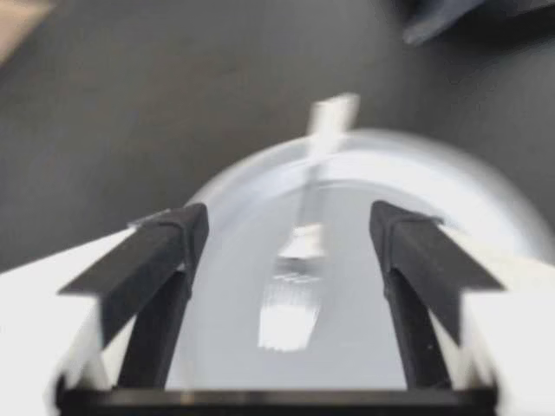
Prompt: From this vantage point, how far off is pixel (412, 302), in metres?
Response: It's about 0.107 m away.

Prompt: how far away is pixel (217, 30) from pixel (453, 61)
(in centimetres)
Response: I get 19.9 cm.

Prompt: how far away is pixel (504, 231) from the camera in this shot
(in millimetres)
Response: Looks like 391 mm.

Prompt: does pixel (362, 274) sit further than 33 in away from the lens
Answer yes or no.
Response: No.

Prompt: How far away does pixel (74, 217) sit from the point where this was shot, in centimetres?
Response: It's roughly 40.2 cm from the lens.

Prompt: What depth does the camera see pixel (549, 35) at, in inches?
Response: Roughly 18.5 in.

